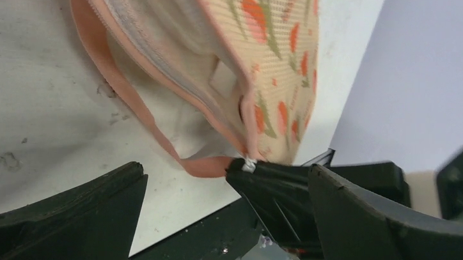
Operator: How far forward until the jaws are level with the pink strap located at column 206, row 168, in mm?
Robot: 44 mm
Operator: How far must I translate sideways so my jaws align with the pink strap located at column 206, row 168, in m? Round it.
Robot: Left by 0.02 m
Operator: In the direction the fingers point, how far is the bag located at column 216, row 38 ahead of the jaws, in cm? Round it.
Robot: 4 cm
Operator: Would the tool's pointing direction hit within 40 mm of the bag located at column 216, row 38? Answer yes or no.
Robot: No
